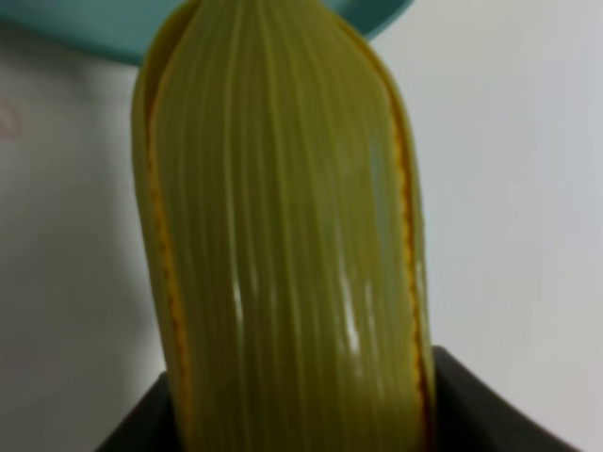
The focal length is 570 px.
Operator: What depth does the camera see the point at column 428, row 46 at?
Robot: That's 0.214 m.
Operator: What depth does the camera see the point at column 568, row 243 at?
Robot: The camera is 0.290 m from the point at column 568, row 243.
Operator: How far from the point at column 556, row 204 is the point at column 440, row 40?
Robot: About 0.111 m.
